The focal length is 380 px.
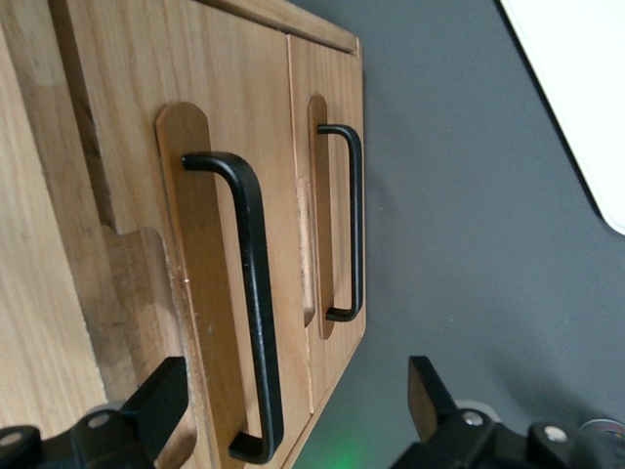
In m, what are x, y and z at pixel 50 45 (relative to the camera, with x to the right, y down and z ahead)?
(-0.083, -0.059, 0.116)

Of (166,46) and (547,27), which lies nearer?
(166,46)

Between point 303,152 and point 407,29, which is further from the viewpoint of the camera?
point 407,29

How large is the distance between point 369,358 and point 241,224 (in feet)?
1.324

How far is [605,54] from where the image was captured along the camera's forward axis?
0.309 metres

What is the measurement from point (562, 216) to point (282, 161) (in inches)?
11.17

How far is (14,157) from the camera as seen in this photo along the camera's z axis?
0.382 ft

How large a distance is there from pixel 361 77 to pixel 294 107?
0.528 feet

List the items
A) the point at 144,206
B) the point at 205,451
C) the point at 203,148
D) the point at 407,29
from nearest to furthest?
the point at 144,206
the point at 203,148
the point at 205,451
the point at 407,29

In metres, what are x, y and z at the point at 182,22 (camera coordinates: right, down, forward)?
(-0.059, -0.093, 0.163)

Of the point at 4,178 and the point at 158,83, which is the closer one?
the point at 4,178

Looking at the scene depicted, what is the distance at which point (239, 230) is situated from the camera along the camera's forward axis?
0.163 meters

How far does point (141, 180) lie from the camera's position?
5.88 inches

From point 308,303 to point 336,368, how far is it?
0.110m

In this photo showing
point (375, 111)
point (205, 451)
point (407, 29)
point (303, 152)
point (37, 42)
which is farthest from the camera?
point (375, 111)

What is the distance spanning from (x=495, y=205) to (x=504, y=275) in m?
0.078

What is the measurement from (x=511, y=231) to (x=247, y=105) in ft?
0.994

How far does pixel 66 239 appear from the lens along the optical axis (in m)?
0.123

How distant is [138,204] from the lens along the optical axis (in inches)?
5.86

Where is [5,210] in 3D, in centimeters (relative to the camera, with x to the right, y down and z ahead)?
(-10.4, -0.8, 12.5)

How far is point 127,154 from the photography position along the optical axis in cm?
14.2

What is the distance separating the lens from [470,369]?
0.454 metres

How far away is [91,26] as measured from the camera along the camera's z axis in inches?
4.94
